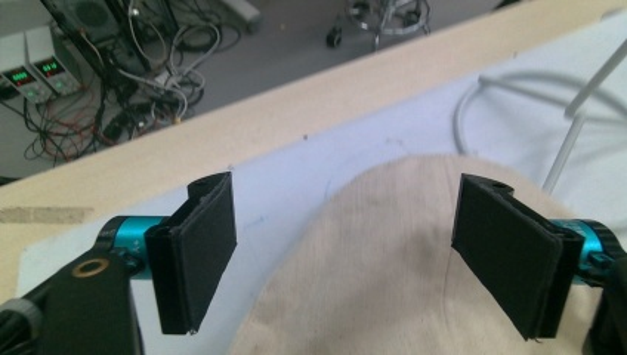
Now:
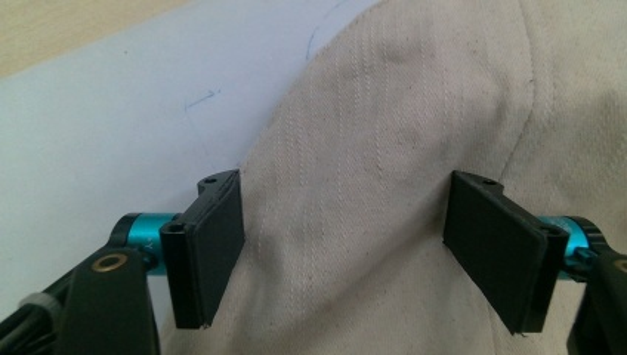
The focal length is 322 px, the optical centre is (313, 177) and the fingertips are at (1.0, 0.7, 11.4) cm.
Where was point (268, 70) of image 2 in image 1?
[299, 203]
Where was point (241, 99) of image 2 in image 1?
[281, 223]
